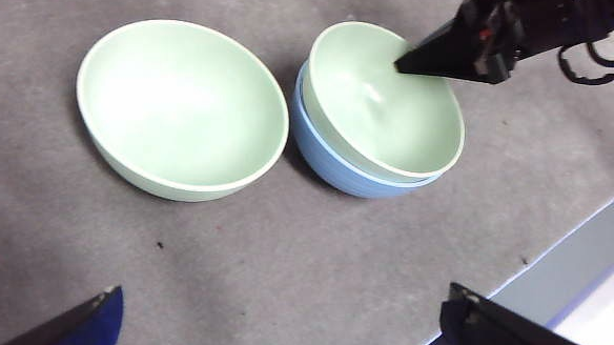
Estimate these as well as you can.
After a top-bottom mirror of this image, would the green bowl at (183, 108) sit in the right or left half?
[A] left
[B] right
A
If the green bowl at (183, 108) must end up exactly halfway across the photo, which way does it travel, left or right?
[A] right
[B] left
A
